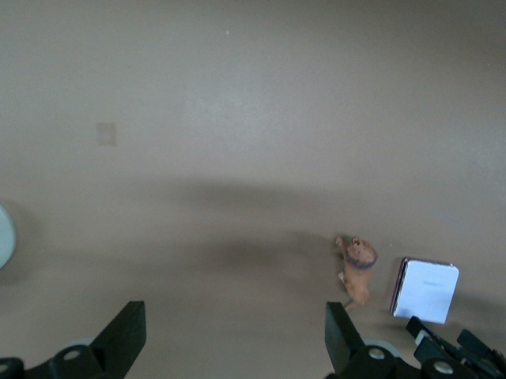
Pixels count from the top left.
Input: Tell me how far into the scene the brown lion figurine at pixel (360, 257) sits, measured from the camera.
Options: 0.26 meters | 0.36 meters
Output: 0.36 meters
